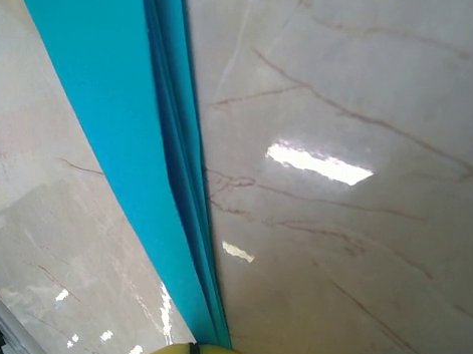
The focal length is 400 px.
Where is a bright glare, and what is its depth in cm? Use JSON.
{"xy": [337, 170], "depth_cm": 4.9}
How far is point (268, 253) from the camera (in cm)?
6.4
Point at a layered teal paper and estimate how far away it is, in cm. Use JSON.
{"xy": [111, 30], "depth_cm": 6.3}
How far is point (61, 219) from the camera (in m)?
0.124
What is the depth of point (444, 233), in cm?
4.3
